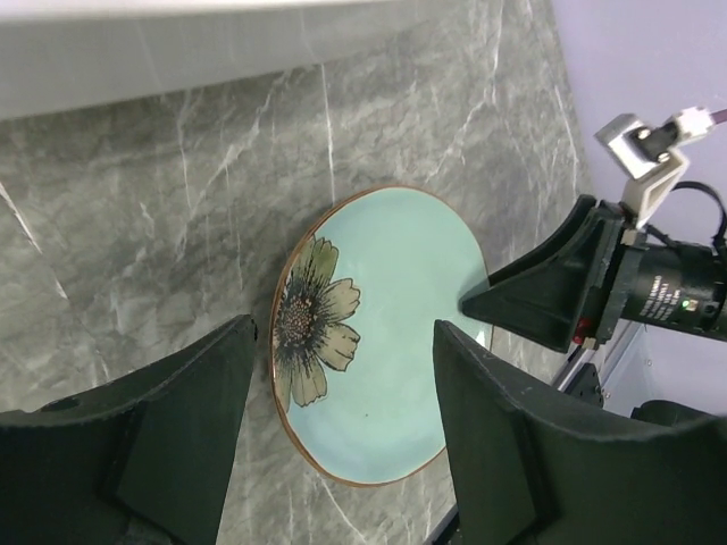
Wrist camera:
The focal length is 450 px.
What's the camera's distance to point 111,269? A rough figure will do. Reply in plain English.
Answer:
In this image, the depth of point 111,269 is roughly 232 mm.
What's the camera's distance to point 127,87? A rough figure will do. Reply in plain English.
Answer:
In this image, the depth of point 127,87 is roughly 192 mm.
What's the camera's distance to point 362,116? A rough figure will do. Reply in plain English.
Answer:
In this image, the depth of point 362,116 is roughly 343 mm.
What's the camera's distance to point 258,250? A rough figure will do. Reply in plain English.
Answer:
In this image, the depth of point 258,250 is roughly 286 mm.
